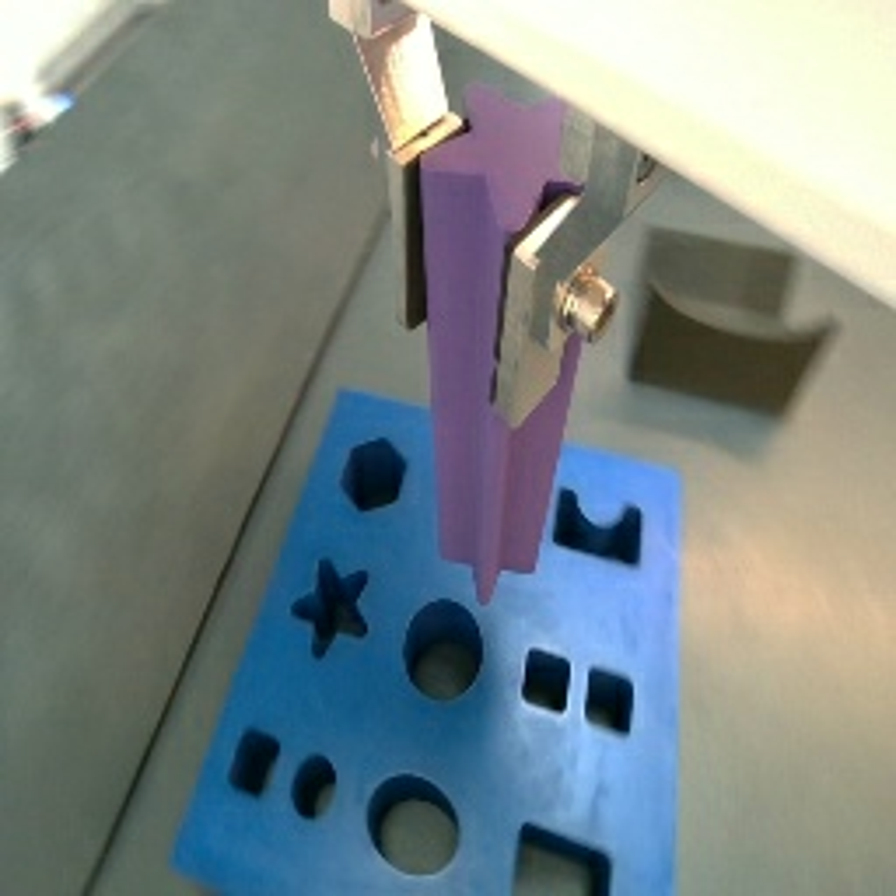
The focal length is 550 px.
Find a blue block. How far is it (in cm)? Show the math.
Location: (565, 740)
Endpoints: (250, 645), (677, 645)
Span in the image = 677 − 250 = 427 px
Real span ≈ 23.2 cm
Distance from the camera = focal length × real span ÷ span in the image = 550 × 23.2 ÷ 427 = 29.9 cm
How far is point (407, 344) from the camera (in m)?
0.463
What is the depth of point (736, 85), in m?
0.068
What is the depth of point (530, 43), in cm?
8.2
